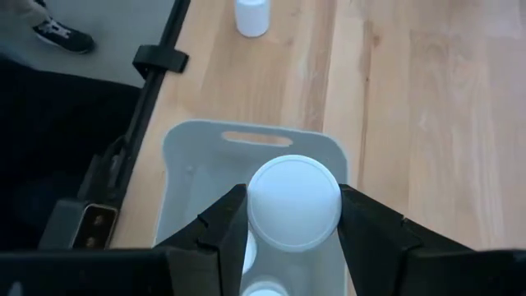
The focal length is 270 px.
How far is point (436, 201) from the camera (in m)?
0.263
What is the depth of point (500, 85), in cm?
30.3
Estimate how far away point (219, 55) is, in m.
0.309
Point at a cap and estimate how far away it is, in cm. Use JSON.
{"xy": [292, 192], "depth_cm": 10.1}
